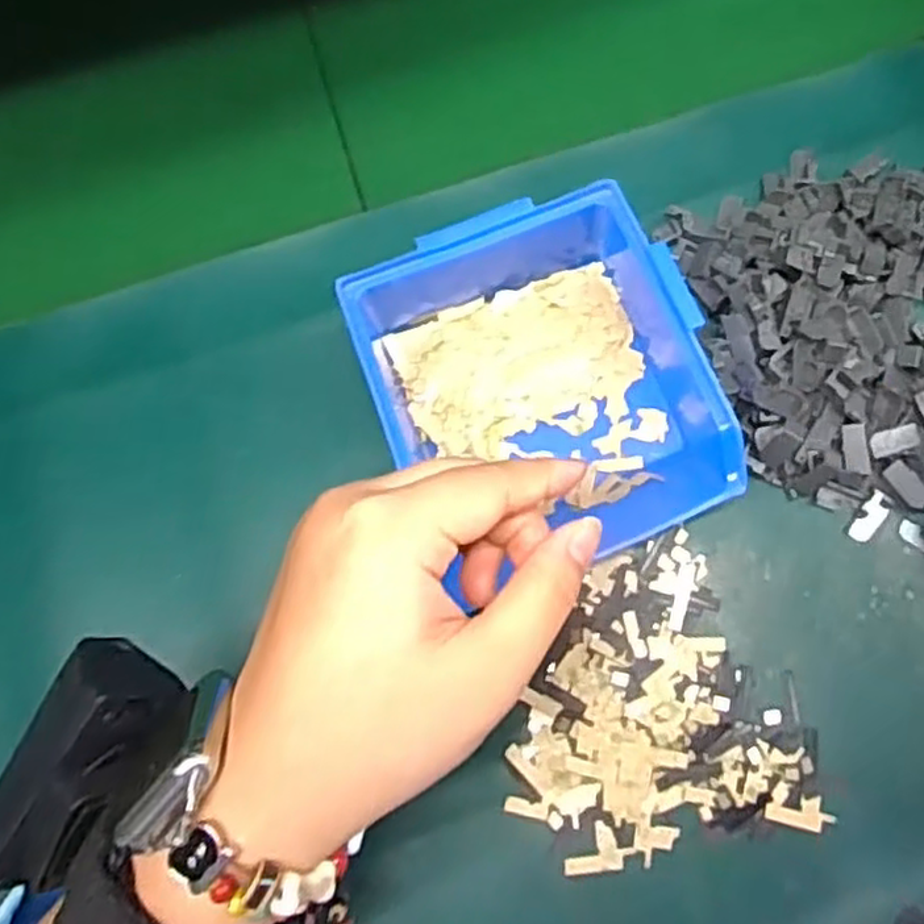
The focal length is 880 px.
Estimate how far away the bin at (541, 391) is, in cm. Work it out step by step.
Opposite edges: (480, 214), (616, 555)
True size ≈ 15.1 cm
Apparent size = sqrt((616 - 480)^2 + (555 - 214)^2) = 367 px
Depth = focal length * true size / apparent size = 880 * 15.1 / 367 = 36.2 cm
